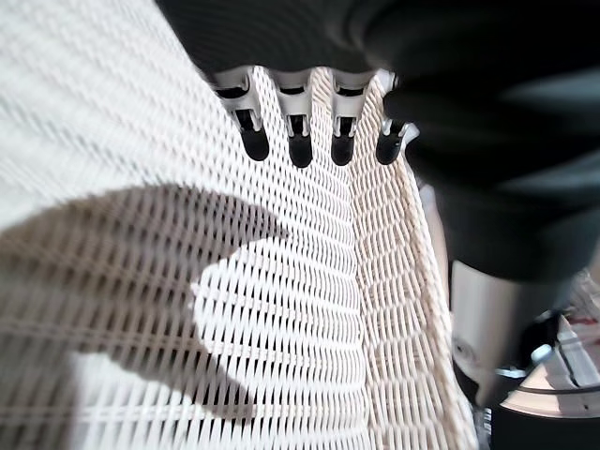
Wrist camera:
For pixel <257, 413> and pixel <68, 233>, which is farther from the camera?
Answer:
pixel <257, 413>
If I'm looking through this camera, how far away is pixel <39, 336>?
Answer:
12.2 cm
Tell me the distance between the camera and pixel <50, 88>.
Answer:
15.8 cm
Tell me if pixel <348, 363> is farther away than pixel <191, 207>. True or false?
Answer:
true
From pixel <191, 207>, how far is pixel <68, 233>?
Answer:
6.6 cm
What is the distance between the camera and pixel <61, 187>?
Answer:
14.6 cm
Estimate the true distance between pixel <39, 336> and pixel <50, 88>.
Answer:
13.0 cm
